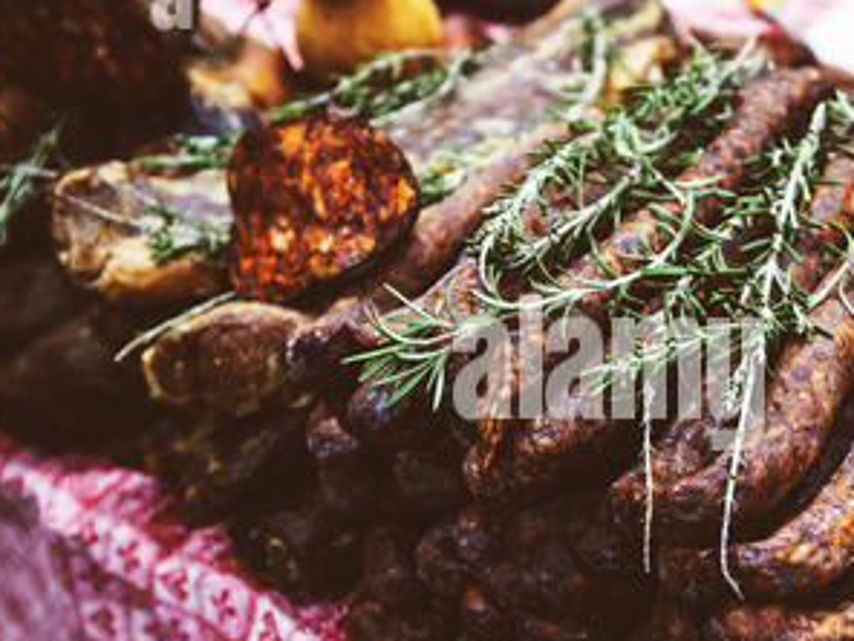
The dark crusty sausage skin near (x=809, y=359) sits 0.505 meters from the camera.
The rosemary sprig near (x=566, y=171) lies at roughly 0.582 meters from the camera.
Between the point at (x=148, y=131) and the point at (x=318, y=526), the greater distance from the camera belongs to the point at (x=148, y=131).
Seen from the camera, the point at (x=223, y=339) lies at a depth of 0.609 meters.
The camera is separated from the point at (x=393, y=604) by 0.622 meters.
The dark crusty sausage skin near (x=809, y=359) lies at a distance from the rosemary sprig near (x=566, y=171) of about 0.151 meters.
